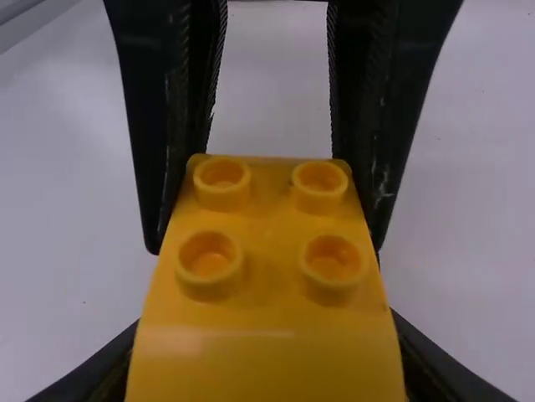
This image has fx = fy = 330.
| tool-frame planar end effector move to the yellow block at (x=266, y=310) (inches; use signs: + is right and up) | [+0.0, +1.5] |
